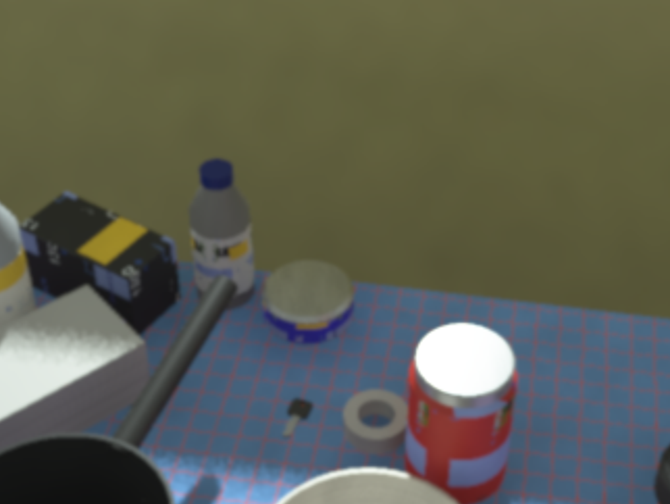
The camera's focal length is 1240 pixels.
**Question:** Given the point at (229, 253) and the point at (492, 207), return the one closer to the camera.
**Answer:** The point at (229, 253)

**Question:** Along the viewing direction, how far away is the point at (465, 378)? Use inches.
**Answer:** 36.7 inches

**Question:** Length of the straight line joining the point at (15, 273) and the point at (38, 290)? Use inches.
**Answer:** 5.3 inches

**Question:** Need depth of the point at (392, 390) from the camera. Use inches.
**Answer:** 43.4 inches

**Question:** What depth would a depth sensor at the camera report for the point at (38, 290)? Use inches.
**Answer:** 47.3 inches

